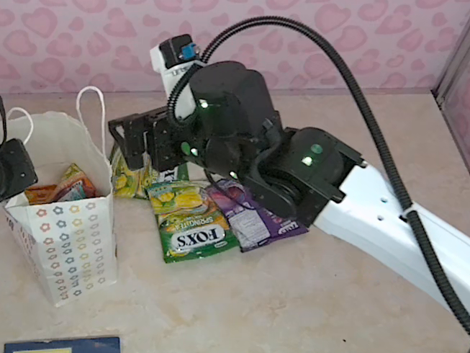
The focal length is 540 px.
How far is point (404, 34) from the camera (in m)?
1.153
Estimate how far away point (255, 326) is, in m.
0.895
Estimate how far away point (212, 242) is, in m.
0.974
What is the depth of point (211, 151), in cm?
56.0
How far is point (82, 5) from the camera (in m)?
1.091
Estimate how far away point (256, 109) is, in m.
0.504
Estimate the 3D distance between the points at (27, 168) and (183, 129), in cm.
22.2
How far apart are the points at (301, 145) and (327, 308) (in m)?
0.518
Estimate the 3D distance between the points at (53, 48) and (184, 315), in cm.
61.7
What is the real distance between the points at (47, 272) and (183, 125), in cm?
37.1
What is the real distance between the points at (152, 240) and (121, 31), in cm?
44.2
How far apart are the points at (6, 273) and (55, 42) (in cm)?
48.9
